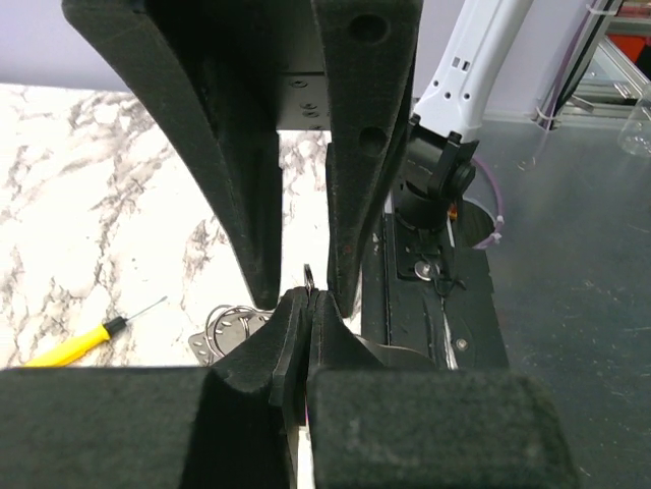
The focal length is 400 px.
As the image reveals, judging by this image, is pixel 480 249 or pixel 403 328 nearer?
pixel 403 328

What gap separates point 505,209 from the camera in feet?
1.847

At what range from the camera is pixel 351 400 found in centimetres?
3.2

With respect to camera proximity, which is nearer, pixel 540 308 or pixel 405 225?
pixel 540 308

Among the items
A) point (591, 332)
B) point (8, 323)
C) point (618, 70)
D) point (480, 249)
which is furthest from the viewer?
point (618, 70)

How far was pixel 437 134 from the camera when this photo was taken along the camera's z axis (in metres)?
0.410

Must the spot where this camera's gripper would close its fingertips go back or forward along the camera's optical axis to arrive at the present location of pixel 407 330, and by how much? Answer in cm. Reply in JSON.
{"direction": "forward", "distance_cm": 28.5}

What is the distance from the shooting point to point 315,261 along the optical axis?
1.603 feet

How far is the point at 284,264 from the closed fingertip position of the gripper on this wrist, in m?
0.336

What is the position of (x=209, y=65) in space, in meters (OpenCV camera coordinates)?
(-0.031, -0.048, 0.103)

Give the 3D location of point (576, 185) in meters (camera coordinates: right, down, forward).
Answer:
(0.378, -0.097, 0.604)

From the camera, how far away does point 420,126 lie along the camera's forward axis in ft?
1.369

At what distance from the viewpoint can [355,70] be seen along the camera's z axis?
0.089 metres

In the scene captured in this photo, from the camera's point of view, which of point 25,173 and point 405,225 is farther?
point 25,173

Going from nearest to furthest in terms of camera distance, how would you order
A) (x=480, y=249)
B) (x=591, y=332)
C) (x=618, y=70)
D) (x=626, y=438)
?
1. (x=626, y=438)
2. (x=591, y=332)
3. (x=480, y=249)
4. (x=618, y=70)

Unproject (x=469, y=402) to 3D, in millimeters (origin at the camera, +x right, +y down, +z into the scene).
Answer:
(11, 12, 32)

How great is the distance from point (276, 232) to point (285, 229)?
1.171ft

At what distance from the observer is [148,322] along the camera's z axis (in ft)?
1.385

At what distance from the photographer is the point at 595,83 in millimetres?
818

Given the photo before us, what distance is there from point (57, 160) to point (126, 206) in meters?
0.159

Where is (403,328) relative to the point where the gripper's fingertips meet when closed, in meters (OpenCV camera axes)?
(0.088, 0.067, 0.286)

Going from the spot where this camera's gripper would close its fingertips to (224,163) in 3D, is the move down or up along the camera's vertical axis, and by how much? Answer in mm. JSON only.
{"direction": "up", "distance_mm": 44}

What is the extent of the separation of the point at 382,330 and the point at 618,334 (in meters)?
0.266

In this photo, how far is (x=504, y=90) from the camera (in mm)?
694

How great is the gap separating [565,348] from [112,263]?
1.711ft

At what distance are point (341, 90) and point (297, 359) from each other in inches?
2.44

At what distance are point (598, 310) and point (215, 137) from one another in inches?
19.81
